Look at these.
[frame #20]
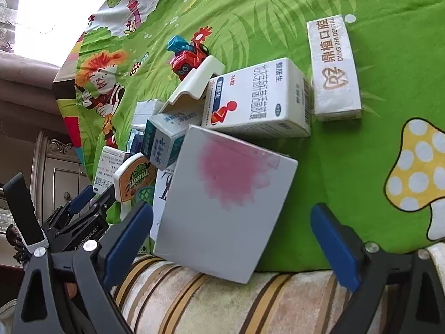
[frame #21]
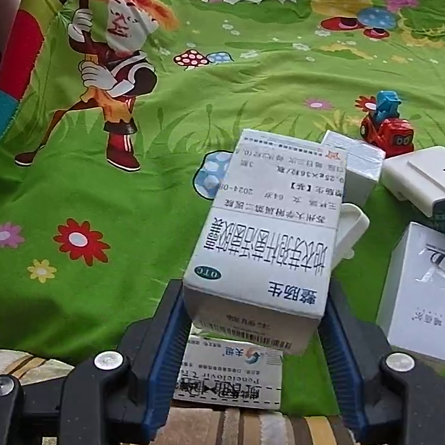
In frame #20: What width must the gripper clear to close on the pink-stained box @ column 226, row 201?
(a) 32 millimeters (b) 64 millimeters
b
